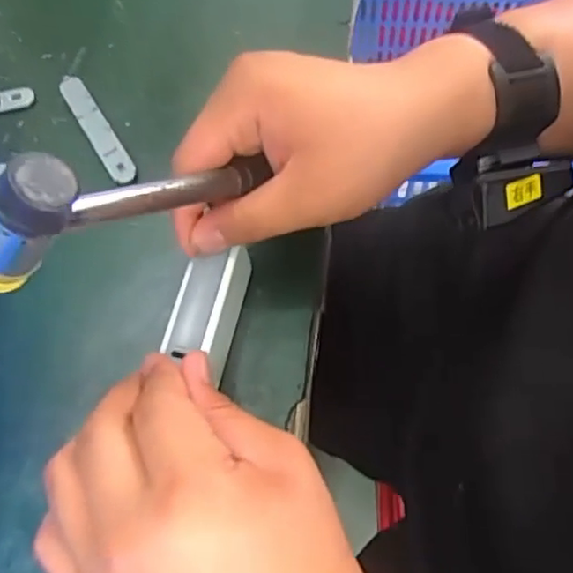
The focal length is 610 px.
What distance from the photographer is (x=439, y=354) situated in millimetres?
417

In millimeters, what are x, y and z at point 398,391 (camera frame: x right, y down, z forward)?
(93, 87, 507)

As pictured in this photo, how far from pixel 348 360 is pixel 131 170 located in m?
0.248

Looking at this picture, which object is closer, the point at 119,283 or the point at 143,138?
the point at 119,283

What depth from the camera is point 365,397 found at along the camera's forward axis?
518mm

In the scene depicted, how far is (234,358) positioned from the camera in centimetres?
32.4

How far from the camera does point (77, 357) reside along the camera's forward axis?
0.337m

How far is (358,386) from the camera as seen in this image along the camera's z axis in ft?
1.691

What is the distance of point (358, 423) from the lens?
0.531 m

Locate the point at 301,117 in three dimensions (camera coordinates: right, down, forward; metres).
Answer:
(0.007, -0.072, 0.259)

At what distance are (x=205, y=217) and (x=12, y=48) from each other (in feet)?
0.770

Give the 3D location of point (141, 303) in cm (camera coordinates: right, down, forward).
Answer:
(-8.0, 0.9, 33.9)

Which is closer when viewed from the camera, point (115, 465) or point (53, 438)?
point (115, 465)

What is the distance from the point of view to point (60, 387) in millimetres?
332

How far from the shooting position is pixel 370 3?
1.077 meters

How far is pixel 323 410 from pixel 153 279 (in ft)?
0.791

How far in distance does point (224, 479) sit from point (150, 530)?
0.091ft

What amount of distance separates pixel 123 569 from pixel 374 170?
18.9 cm

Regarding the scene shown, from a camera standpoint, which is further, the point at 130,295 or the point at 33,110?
the point at 33,110

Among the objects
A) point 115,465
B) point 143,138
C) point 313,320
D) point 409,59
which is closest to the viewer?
point 115,465

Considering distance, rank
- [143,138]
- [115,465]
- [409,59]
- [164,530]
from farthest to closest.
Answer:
1. [143,138]
2. [409,59]
3. [115,465]
4. [164,530]

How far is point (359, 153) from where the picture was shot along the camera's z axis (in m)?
0.271

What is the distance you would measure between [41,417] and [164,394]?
12.1 cm
